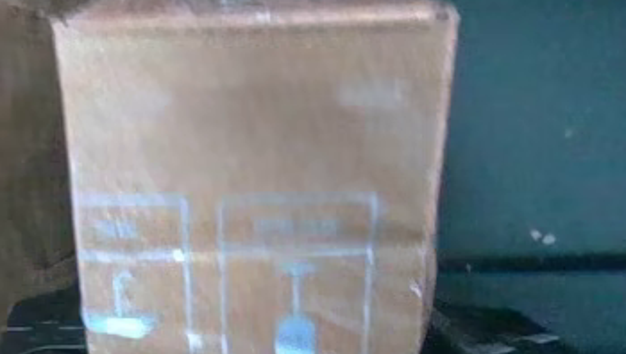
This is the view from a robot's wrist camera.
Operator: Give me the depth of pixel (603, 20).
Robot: I'd say 34.3cm.
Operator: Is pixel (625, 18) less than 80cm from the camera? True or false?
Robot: True.
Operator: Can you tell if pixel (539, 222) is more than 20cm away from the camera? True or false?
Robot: True.
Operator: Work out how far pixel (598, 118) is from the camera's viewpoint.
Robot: It's about 34.6cm away.
